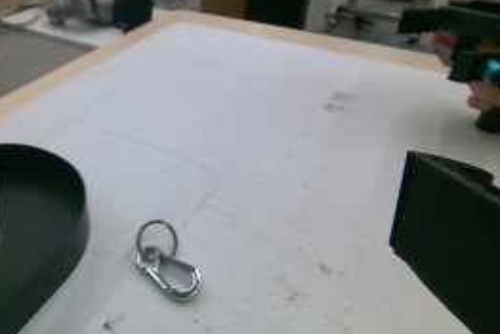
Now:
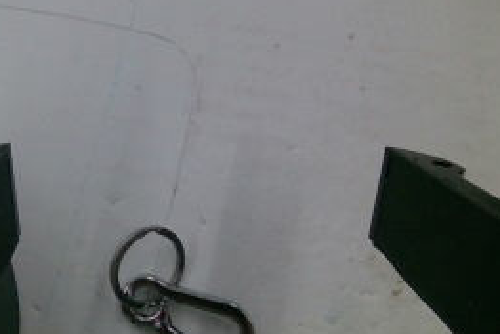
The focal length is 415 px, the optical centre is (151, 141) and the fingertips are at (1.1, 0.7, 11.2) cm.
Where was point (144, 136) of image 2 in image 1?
[177, 200]
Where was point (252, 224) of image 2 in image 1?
[220, 247]
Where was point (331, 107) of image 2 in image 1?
[282, 212]
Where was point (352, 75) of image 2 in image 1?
[299, 201]
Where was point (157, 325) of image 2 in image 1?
[150, 269]
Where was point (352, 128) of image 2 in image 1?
[290, 223]
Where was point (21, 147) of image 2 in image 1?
[113, 190]
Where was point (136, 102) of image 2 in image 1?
[178, 186]
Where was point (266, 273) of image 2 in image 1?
[219, 270]
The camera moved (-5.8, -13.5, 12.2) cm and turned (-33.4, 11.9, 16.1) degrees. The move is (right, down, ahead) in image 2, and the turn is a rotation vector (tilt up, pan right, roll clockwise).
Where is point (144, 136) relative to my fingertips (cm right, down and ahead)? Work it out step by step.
Match in image 1: (177, 200)
Lens distortion: small
With the camera's turn undone = (177, 200) rotated by (33.4, -11.9, -16.1) degrees = (67, -51)
Disparity in y = -51 - 136 = -187 px
Pixels from centre = -51 - 141 = -192 px
Depth = (focal length × move down - pixels from centre × move ahead) / disparity = (415 × (-13.5) - (-192) × 12.2) / (-187) = (-5602.5 - (-2342.4)) / (-187) = -3260.1 / (-187) = 17.4 cm
Right of the camera = (x - centre x) × depth / focal length = (144 - 151) × 17.4 / 415 = -0.3 cm
Down from the camera = (y - centre y) × depth / focal length = (136 - 141) × 17.4 / 415 = -0.2 cm
From the fingertips = (right, down, depth) - fingertips = (-0.3, -0.2, 17.4) - (1.1, 0.7, 11.2) = (-1.4, -0.9, 6.2) cm
Between the fingers? no
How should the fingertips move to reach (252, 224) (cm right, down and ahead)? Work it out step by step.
Match in image 1: (220, 247)
Lens distortion: small
With the camera's turn undone = (220, 247) rotated by (33.4, -11.9, -16.1) degrees = (124, -12)
Disparity in y = -12 - 224 = -236 px
Pixels from centre = -12 - 141 = -153 px
Depth = (focal length × move down - pixels from centre × move ahead) / disparity = (415 × (-13.5) - (-153) × 12.2) / (-236) = (-5602.5 - (-1866.6)) / (-236) = -3735.9 / (-236) = 15.8 cm
Right of the camera = (x - centre x) × depth / focal length = (252 - 151) × 15.8 / 415 = 3.8 cm
Down from the camera = (y - centre y) × depth / focal length = (224 - 141) × 15.8 / 415 = 3.2 cm
From the fingertips = (right, down, depth) - fingertips = (3.8, 3.2, 15.8) - (1.1, 0.7, 11.2) = (2.7, 2.5, 4.6) cm
Between the fingers? no
